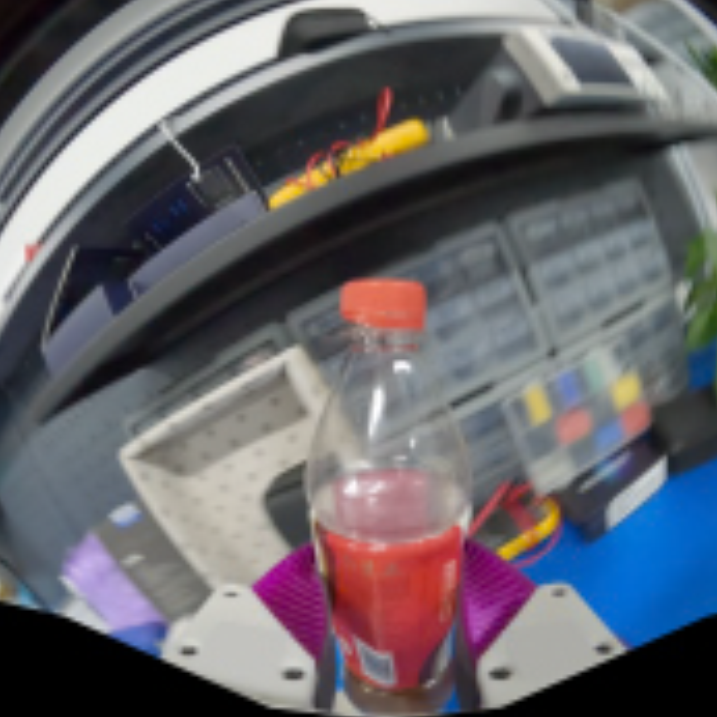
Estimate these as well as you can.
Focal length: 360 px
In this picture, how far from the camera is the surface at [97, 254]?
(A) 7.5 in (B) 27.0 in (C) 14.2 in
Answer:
C
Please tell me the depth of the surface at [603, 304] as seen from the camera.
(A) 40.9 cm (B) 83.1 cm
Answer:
A
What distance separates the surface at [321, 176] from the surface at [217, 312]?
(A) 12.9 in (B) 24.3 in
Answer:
A
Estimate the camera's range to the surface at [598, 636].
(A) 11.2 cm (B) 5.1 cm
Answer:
B
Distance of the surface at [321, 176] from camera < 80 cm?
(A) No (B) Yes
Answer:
B
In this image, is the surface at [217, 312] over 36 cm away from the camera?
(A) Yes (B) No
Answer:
A
